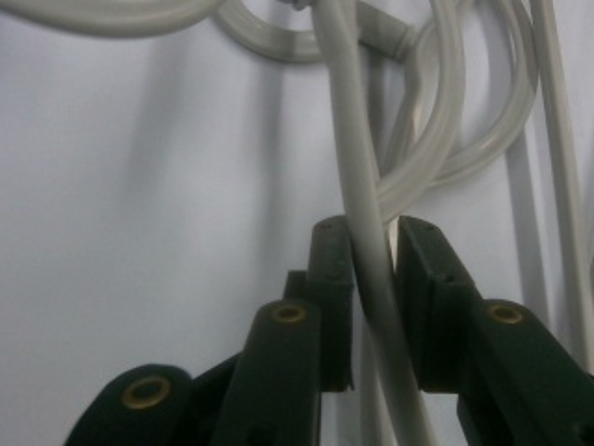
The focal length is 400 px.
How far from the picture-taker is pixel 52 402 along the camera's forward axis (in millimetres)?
115

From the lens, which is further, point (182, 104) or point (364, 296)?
point (182, 104)

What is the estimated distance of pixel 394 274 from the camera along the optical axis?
0.300ft

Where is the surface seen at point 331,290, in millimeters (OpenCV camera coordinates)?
(6, 12, 74)

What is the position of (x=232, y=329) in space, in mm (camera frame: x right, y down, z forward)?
(-19, 33, 127)

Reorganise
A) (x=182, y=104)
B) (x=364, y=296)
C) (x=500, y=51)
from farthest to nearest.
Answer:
(x=500, y=51) > (x=182, y=104) > (x=364, y=296)

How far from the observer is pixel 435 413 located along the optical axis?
0.381 ft

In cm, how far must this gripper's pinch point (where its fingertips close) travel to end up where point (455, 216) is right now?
5.5

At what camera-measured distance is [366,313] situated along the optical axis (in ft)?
0.298

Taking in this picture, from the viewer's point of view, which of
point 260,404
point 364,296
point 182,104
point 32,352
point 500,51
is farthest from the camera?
point 500,51

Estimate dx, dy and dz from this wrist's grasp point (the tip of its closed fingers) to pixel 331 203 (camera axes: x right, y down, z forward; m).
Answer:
(-0.007, -0.013, 0.030)

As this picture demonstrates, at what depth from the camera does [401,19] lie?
165 millimetres

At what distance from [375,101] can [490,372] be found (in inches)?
4.63

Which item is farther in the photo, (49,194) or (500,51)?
(500,51)

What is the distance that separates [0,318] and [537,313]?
0.173 meters

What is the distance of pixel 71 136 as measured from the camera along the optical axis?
0.438 feet

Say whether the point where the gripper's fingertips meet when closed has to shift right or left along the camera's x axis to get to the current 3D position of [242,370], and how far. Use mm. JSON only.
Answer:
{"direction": "left", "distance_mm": 27}

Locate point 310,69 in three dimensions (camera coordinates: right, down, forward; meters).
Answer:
(0.006, -0.058, 0.152)

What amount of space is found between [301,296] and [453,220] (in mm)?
90

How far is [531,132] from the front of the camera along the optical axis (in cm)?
16.2

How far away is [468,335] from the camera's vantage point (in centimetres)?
6.8

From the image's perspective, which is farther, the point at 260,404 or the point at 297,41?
the point at 297,41

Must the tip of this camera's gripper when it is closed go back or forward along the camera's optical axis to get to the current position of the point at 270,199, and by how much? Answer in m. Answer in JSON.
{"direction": "forward", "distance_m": 0.027}

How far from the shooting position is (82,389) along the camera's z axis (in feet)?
0.384

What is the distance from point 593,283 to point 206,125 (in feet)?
0.522

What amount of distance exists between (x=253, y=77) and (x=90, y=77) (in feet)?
0.175

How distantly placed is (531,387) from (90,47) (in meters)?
0.158
